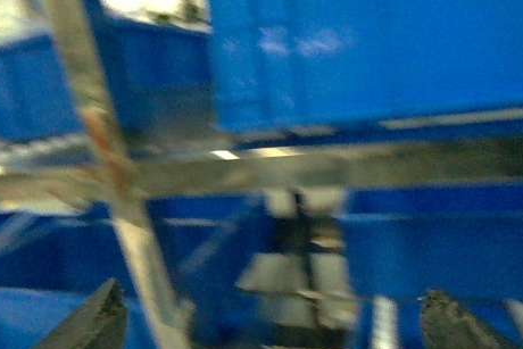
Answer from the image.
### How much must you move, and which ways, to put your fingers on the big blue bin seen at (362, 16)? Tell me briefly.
3.3 inches right, 0.5 inches up and 11.1 inches forward, relative to the hand.

